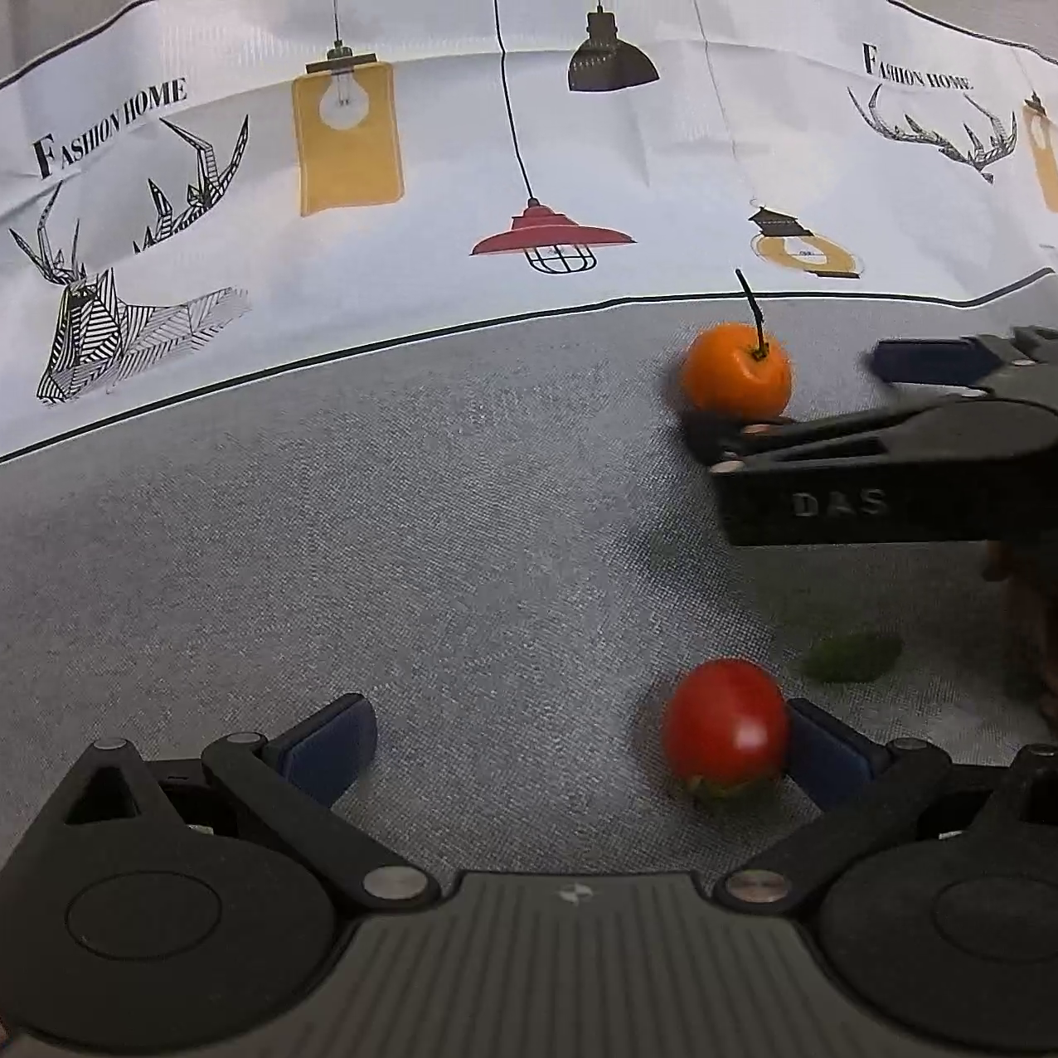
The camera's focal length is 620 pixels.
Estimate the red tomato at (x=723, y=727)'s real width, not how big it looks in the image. 2.9 cm
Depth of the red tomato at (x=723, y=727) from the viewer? 13.2 cm
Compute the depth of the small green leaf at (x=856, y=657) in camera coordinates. 16.3 cm
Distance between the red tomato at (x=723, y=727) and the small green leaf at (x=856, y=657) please 5.7 cm
